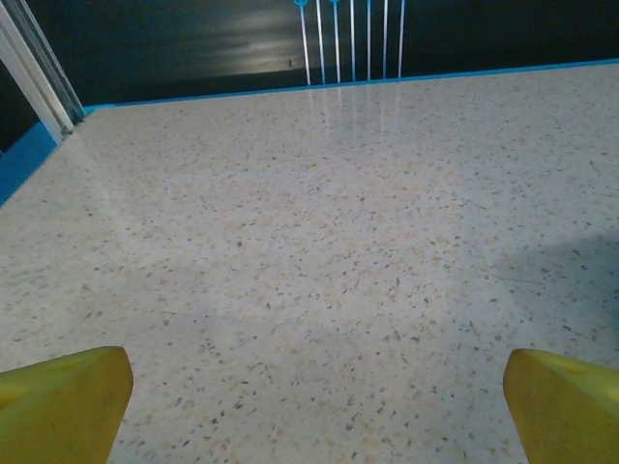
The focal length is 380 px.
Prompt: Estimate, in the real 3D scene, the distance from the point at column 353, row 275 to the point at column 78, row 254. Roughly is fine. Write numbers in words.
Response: One hundred ninety-seven millimetres.

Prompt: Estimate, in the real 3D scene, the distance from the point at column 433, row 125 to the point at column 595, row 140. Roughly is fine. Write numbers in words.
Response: One hundred twenty-nine millimetres.

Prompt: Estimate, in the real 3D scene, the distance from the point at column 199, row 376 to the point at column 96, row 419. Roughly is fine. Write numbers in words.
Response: One hundred seventeen millimetres.

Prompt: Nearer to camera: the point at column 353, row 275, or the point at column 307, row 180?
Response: The point at column 353, row 275.

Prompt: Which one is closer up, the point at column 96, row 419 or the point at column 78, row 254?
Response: The point at column 96, row 419.

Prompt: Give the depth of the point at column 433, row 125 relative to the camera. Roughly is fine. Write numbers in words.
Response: Three hundred forty-eight millimetres.

